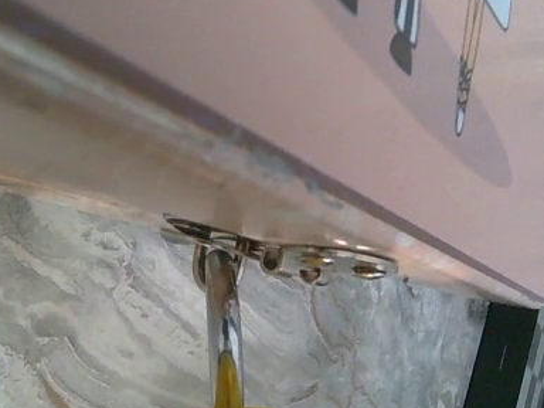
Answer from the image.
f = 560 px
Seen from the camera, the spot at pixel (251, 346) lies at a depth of 212 mm.
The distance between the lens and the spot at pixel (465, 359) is 481 mm.
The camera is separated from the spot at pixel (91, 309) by 146 mm.
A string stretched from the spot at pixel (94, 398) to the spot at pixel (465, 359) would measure 402 mm.
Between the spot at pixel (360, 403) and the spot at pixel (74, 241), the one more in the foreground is the spot at pixel (74, 241).
